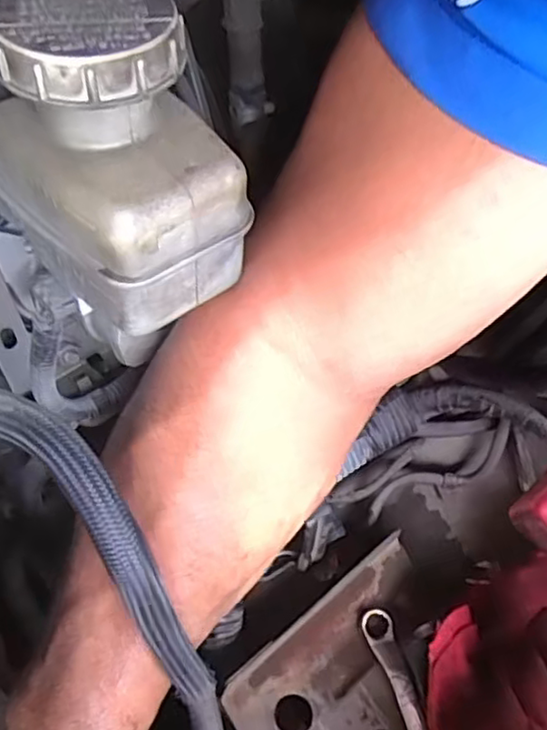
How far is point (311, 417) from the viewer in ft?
0.857

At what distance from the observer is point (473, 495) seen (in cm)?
40.2

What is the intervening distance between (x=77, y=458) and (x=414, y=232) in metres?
0.129

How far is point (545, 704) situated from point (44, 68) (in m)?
0.335

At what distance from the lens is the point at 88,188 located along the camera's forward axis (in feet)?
0.659

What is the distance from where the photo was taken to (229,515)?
10.20 inches

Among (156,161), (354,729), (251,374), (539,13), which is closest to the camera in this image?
(539,13)

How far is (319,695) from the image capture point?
335 mm

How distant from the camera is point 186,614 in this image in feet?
0.900

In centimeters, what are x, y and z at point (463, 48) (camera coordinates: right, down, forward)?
(5.2, -8.6, 19.1)

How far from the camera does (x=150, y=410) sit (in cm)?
26.1

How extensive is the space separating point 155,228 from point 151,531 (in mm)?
123

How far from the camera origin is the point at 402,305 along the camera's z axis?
0.735 ft

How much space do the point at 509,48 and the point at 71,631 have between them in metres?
0.264

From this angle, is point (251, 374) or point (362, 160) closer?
point (362, 160)

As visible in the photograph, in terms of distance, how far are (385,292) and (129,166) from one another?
0.090 metres

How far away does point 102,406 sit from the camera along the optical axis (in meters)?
0.327

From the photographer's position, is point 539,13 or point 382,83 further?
point 382,83

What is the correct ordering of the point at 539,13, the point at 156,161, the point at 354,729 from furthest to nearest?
the point at 354,729
the point at 156,161
the point at 539,13

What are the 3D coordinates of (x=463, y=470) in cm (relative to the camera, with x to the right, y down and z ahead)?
(12.0, 6.9, 41.9)

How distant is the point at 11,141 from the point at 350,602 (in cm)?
28.7

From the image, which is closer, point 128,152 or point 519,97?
point 519,97

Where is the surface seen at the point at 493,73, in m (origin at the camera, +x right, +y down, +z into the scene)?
(0.059, -0.078, 0.188)
